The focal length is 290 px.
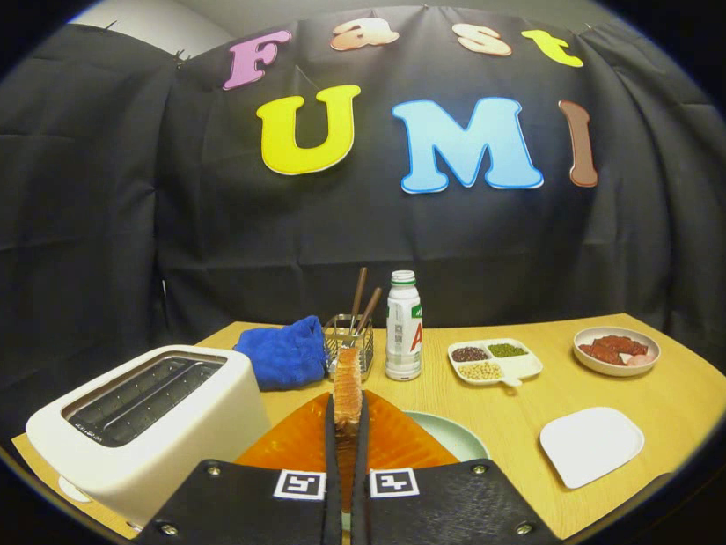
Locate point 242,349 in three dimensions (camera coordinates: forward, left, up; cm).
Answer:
(45.4, 20.9, -15.2)

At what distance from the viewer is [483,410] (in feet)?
1.133

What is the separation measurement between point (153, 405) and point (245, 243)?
27.05 inches

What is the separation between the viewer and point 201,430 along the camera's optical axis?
0.432 feet

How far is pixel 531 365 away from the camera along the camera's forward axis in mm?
432

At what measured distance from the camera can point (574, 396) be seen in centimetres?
32.0

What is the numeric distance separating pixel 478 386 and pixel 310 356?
0.285m

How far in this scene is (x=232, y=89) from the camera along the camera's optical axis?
2.426ft

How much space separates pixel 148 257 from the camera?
0.802 m

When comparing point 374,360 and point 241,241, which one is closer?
point 374,360

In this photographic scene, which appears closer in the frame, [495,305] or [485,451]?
[485,451]

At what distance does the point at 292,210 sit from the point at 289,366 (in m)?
0.483

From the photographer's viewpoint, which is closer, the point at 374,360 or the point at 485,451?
the point at 485,451

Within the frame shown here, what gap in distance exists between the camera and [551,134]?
22.57 inches

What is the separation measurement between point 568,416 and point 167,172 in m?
1.265

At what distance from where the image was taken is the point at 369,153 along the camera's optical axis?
69.0 centimetres

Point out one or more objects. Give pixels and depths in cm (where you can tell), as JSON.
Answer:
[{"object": "blue cloth", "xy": [285, 353], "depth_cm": 44.9}, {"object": "wooden table", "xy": [659, 393]}, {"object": "white toaster", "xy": [157, 415]}, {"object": "white bottle", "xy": [403, 326], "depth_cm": 44.2}, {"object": "white tray", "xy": [590, 445]}, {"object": "pale green plate", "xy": [462, 434], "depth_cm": 26.5}]

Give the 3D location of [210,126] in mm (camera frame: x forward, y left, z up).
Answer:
(754, 504, 573)
